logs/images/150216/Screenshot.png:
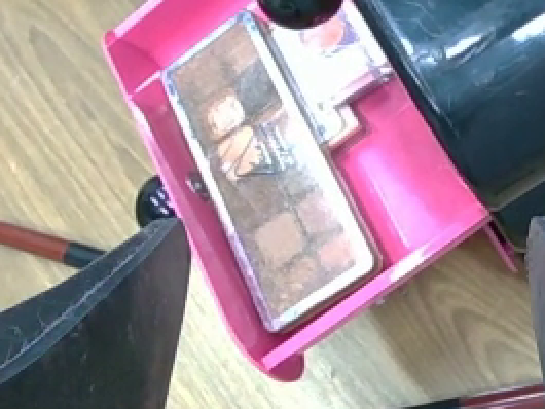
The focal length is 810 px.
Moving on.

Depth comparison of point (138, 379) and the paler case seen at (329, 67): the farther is the paler case seen at (329, 67).
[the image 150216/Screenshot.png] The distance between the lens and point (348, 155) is 327 millimeters.
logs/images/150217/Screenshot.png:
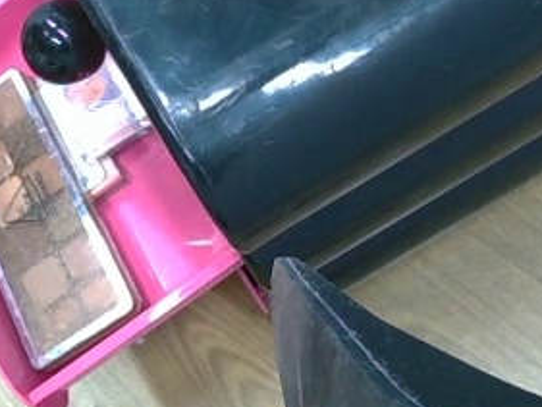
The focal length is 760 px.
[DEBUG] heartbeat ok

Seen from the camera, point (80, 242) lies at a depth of 300 millimeters.
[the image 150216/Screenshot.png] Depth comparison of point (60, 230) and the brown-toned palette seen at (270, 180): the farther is point (60, 230).
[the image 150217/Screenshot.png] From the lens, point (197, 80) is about 206 millimeters away.
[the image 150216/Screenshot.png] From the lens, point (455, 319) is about 364 millimeters away.
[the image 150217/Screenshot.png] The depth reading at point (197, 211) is 313 millimeters.
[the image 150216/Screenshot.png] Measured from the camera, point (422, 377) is 364 millimeters away.
